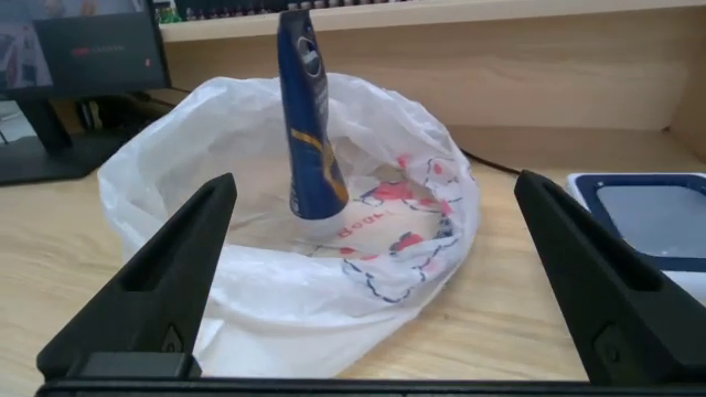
**Quick one: depth of the surface at (35, 54), in cm?**
52 cm

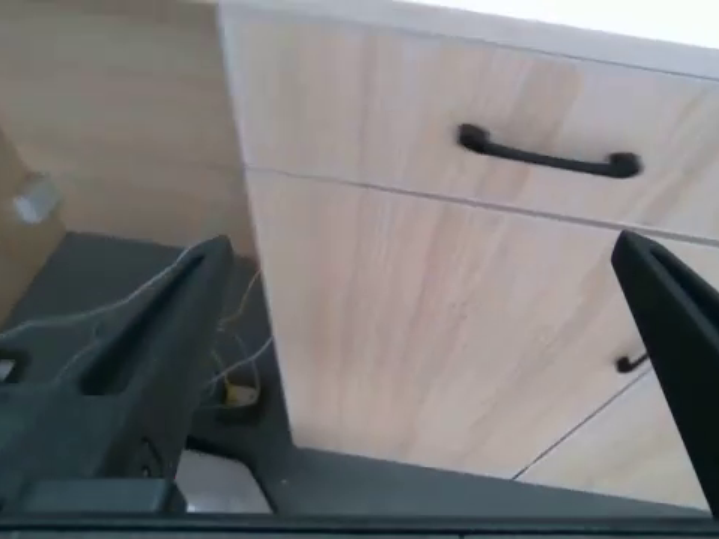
**Quick one: depth of the surface at (439, 156), in cm?**
37 cm

